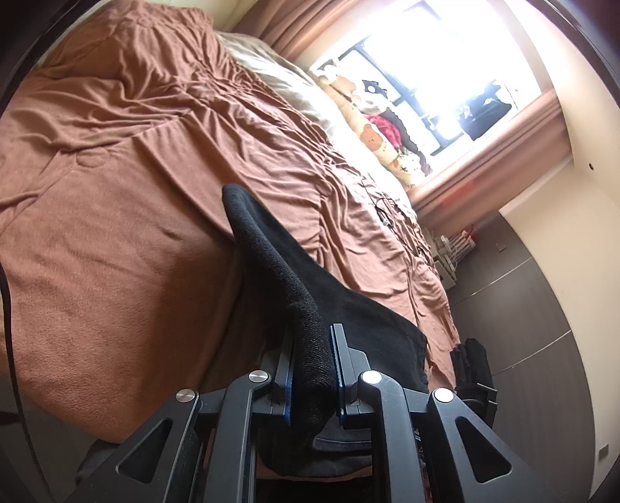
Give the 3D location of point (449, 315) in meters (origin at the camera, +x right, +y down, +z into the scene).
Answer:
(0.573, 0.196, 0.856)

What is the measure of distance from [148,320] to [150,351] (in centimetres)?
2.9

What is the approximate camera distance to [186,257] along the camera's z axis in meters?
0.246

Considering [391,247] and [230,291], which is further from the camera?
[391,247]

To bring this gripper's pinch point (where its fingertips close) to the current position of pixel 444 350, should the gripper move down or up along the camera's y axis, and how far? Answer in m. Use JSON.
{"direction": "down", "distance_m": 0.239}

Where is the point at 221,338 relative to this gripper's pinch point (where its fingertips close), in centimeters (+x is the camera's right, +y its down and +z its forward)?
(-9.0, 3.7, 9.4)

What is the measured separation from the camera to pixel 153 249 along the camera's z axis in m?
0.218

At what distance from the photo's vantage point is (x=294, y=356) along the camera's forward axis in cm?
9.7

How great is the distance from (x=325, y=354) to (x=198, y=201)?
10.92 inches

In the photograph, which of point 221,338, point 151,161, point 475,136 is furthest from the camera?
point 475,136

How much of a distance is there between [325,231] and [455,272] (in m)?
1.812

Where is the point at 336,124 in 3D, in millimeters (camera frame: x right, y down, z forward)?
(116, -661, 952)

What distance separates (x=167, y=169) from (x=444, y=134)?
263.8 centimetres

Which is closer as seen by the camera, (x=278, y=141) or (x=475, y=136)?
(x=278, y=141)

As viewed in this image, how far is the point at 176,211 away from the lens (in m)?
0.260

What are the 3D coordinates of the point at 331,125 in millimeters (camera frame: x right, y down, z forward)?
(86, -605, 882)

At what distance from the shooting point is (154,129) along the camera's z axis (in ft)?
0.960

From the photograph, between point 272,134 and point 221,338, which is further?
point 272,134

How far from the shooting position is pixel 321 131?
0.818 meters

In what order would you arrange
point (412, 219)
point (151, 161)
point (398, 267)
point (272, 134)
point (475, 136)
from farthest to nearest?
point (475, 136) > point (412, 219) > point (398, 267) > point (272, 134) > point (151, 161)

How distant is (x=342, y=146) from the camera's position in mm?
964

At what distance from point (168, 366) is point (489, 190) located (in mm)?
2240

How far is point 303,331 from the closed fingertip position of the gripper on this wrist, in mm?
26

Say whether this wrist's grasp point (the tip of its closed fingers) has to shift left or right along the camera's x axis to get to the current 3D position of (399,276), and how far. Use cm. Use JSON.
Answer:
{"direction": "right", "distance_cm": 26.7}

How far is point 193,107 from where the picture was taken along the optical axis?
0.385 meters

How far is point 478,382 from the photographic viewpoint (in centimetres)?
55.1

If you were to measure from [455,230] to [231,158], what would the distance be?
1.979m
